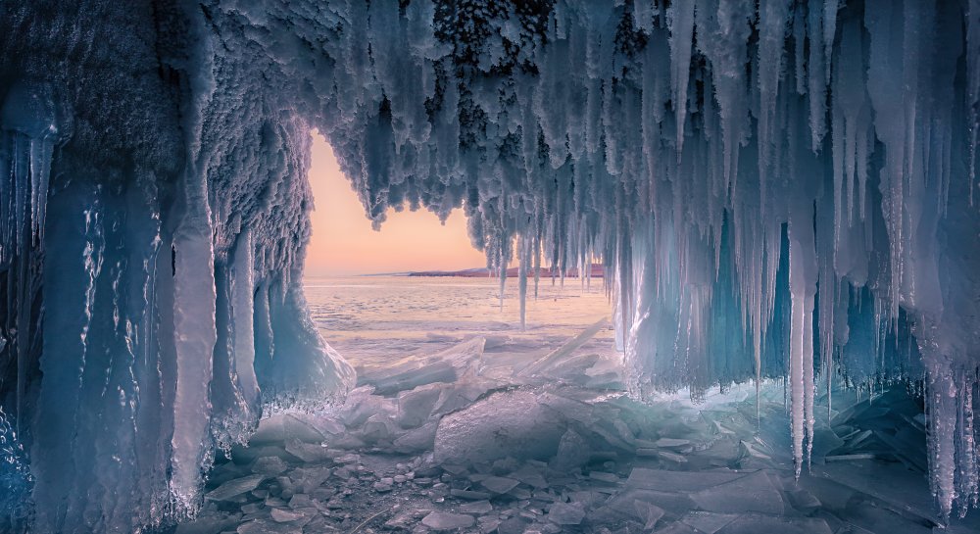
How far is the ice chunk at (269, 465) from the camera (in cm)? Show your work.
Edges: (250, 468), (287, 468)
Actual size ≈ 31.7 cm
Size in the image = 287 - 250 = 37 px
Focal length ≈ 450 px
Distance from the camera = focal length · actual size / size in the image = 450 · 31.7 / 37 = 385.5 cm
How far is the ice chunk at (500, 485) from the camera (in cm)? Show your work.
Edges: (479, 482), (517, 486)
Actual size ≈ 30.2 cm
Size in the image = √((517 - 479)² + (486 - 482)²) = 38 px
Distance from the camera = focal length · actual size / size in the image = 450 · 30.2 / 38 = 357.6 cm
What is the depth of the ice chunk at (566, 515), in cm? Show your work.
Edges: (547, 513), (585, 513)
Actual size ≈ 26.5 cm
Size in the image = 585 - 547 = 38 px
Distance from the camera = focal length · actual size / size in the image = 450 · 26.5 / 38 = 313.8 cm
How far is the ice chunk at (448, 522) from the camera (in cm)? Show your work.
Edges: (421, 519), (474, 524)
Actual size ≈ 35.7 cm
Size in the image = √((474 - 421)² + (524 - 519)²) = 53 px
Distance from the camera = focal length · actual size / size in the image = 450 · 35.7 / 53 = 303.1 cm
